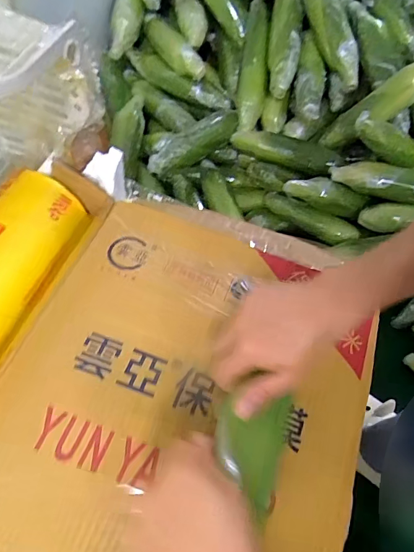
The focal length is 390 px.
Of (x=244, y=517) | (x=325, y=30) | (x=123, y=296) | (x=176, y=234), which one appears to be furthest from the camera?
(x=325, y=30)

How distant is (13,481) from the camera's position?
0.306m

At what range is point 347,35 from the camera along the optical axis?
2.384 ft

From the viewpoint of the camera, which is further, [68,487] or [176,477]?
[68,487]

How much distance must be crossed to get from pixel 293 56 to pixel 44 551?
0.812m

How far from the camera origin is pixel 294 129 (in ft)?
2.672

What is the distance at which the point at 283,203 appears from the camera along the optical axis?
0.764m

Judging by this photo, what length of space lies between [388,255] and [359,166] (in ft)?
1.402

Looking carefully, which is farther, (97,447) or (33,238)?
(33,238)

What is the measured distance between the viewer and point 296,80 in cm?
76.9

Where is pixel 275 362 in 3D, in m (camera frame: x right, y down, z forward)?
(0.054, 0.069, 0.294)

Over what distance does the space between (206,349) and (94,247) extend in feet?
0.566

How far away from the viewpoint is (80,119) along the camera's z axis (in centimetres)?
45.8

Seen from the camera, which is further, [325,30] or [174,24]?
[174,24]

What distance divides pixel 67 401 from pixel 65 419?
0.052 ft

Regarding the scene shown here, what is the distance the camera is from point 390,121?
700mm

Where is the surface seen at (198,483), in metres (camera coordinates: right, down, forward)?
(-0.005, 0.129, 0.227)

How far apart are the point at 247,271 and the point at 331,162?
0.413m

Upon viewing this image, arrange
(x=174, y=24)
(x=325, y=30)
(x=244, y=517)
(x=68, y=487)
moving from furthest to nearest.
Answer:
(x=174, y=24) → (x=325, y=30) → (x=68, y=487) → (x=244, y=517)

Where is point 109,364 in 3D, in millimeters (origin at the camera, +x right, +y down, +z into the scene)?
(-90, 85, 364)

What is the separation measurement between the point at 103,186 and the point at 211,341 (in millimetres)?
229

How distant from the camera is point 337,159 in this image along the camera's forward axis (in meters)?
0.726

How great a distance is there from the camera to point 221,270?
0.427 metres
